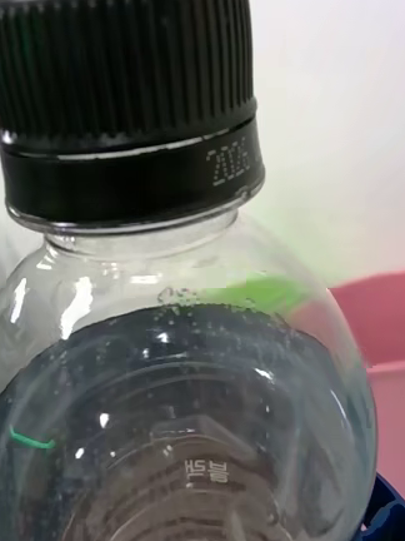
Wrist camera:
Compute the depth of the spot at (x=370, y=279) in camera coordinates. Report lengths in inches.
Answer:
Somewhere near 16.4 inches.
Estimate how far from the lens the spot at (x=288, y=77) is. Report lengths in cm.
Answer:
The spot at (x=288, y=77) sits about 45.3 centimeters away.
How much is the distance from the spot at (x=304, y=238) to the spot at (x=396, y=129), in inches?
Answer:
5.6 inches
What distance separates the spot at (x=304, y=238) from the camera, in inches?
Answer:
The spot at (x=304, y=238) sits about 19.8 inches away.
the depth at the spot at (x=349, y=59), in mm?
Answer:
Its depth is about 404 millimeters.
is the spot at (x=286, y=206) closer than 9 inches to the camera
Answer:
no
